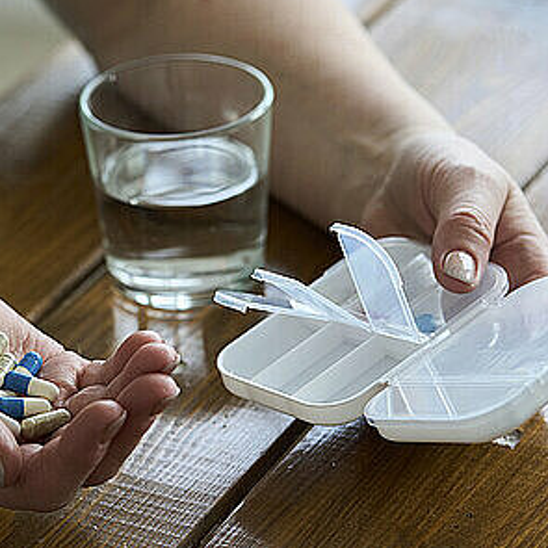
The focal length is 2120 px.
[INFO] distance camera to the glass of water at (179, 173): 0.846 m.
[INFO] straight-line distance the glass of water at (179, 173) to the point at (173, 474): 0.148 m.
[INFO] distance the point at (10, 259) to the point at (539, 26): 0.292 m.
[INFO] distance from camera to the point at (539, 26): 0.991 m.
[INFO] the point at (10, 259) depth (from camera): 0.874 m.
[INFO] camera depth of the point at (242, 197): 0.827 m.
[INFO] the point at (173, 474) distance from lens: 0.746 m.
